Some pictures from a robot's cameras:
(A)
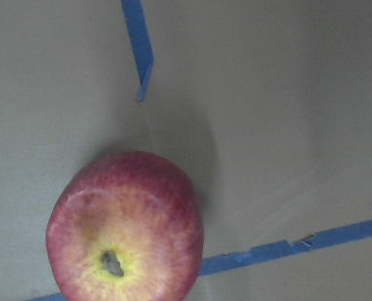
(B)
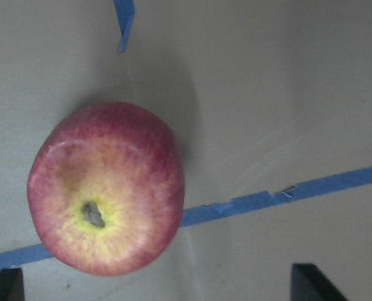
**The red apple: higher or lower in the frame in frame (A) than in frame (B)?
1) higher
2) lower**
2)

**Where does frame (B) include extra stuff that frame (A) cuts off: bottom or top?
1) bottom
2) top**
1)

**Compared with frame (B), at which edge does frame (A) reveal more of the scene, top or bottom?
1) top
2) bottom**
1)

